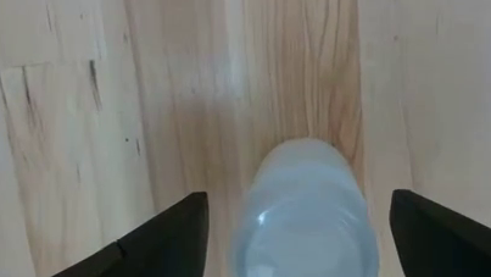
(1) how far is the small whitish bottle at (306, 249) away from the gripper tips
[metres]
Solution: 0.031
